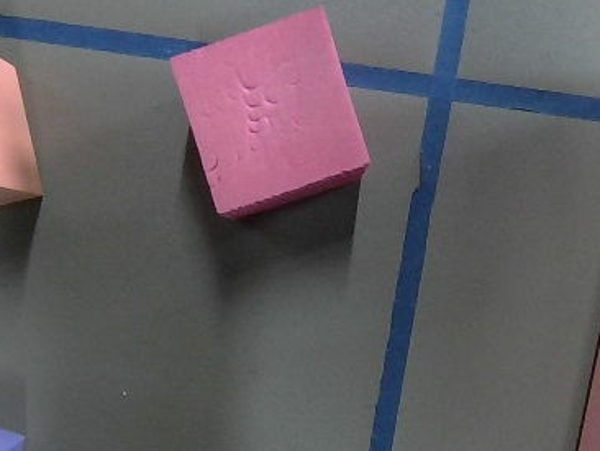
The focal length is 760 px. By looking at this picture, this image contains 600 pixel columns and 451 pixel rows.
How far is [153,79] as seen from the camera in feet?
1.126

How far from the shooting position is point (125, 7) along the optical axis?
344mm

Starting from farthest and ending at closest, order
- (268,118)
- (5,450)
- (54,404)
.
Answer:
(54,404) > (5,450) > (268,118)

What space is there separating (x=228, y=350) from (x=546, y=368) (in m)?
0.141

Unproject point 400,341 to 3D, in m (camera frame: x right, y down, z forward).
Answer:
(0.045, 0.052, 0.337)

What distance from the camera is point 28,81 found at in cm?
34.4

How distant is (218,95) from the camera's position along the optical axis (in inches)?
11.21

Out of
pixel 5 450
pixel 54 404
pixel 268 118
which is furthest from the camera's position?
pixel 54 404

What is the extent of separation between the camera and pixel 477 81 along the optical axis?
0.340 metres

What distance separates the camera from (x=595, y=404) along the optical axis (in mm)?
321

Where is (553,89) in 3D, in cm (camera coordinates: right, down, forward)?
(11.0, -5.9, 33.9)

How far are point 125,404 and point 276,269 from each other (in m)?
0.093

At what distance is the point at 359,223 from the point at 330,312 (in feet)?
0.136

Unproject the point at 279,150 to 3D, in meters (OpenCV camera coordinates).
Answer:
(-0.008, -0.028, 0.284)

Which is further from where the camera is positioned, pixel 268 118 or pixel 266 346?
pixel 266 346

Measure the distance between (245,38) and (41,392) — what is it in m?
0.184

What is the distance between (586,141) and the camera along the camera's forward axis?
338 millimetres

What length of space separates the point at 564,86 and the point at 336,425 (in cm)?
17.9

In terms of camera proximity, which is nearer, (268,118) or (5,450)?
(268,118)

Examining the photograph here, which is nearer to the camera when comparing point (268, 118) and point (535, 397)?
point (268, 118)

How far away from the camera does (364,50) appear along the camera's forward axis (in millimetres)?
341

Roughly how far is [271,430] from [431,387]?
0.245 ft

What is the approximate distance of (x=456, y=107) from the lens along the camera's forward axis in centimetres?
34.0
